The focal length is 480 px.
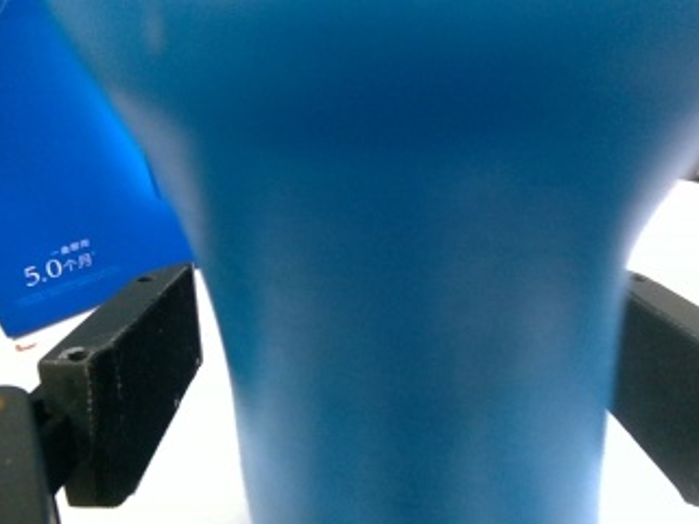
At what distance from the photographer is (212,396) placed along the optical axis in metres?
0.194

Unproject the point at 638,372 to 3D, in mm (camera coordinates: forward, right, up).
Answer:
(82, 50, -19)

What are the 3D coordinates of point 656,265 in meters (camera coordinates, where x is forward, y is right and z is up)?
(0.247, 0.158, -0.002)

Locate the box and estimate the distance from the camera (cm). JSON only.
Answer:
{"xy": [29, 164], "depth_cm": 21.1}

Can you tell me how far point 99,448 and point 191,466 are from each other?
112 mm

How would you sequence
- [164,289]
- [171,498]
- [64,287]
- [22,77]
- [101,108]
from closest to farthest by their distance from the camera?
[164,289] < [171,498] < [22,77] < [101,108] < [64,287]

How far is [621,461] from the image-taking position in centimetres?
15.4

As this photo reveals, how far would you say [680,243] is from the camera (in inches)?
10.32

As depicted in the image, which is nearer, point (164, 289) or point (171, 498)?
point (164, 289)

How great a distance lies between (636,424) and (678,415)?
0.033 ft

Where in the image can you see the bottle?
(411,271)

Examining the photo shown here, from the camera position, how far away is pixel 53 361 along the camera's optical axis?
6.3cm

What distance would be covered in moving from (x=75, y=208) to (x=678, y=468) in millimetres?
248

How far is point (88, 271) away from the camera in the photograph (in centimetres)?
24.5

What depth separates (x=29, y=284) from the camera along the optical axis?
0.230 m

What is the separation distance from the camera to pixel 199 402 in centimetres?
19.2

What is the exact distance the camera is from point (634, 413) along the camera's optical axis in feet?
0.275

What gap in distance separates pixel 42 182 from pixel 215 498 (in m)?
0.164

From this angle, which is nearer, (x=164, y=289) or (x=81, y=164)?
(x=164, y=289)
